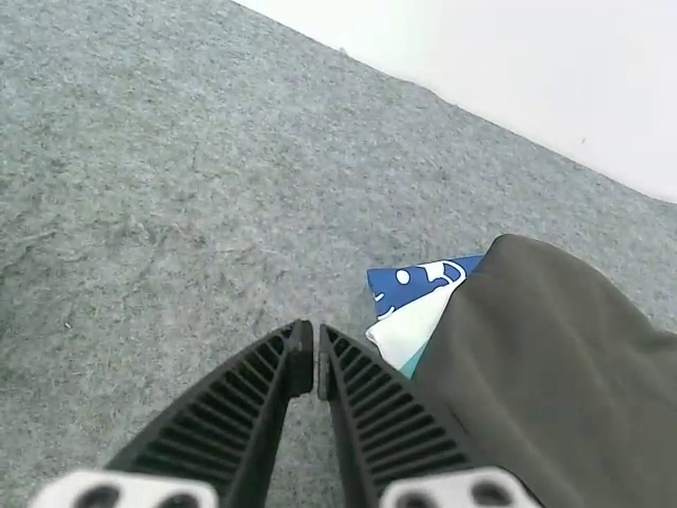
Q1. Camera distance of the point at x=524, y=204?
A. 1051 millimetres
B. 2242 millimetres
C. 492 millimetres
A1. C

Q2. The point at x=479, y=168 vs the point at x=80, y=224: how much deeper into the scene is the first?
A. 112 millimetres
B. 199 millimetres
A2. B

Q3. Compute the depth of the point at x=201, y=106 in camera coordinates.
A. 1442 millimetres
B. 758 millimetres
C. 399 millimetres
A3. C

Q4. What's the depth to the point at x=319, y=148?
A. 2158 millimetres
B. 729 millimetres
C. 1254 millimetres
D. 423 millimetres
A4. D

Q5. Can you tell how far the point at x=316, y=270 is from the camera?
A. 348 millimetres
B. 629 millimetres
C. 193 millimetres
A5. A

